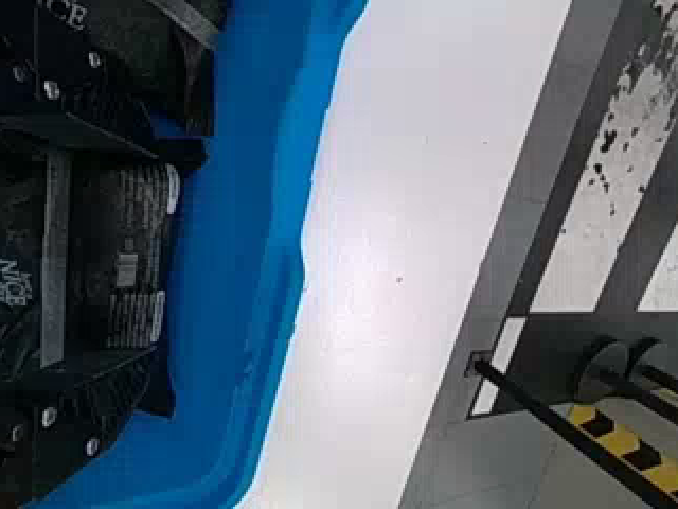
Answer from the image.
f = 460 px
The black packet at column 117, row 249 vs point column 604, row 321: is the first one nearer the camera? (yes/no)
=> yes
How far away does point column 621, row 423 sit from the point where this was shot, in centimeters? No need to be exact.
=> It's about 206cm away.
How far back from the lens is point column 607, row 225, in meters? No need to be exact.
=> Point column 607, row 225 sits about 1.74m away.
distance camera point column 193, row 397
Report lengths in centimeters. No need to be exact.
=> The depth is 20cm.
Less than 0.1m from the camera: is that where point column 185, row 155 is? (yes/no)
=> no
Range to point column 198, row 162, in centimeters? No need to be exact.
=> 18cm from the camera.
